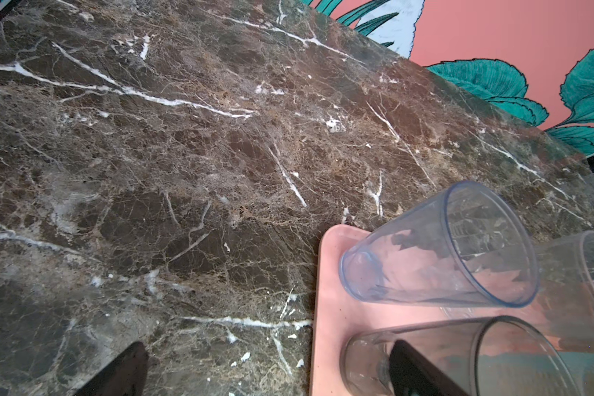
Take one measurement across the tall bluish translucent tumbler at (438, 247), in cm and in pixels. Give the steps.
Real size ≈ 7.7 cm
Opposite edges: (438, 305), (439, 193)
Size in pixels = √((439 - 438)² + (305 - 193)²) = 112 px
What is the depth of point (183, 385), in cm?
20.4
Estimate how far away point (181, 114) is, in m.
0.292
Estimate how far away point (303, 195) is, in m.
0.307
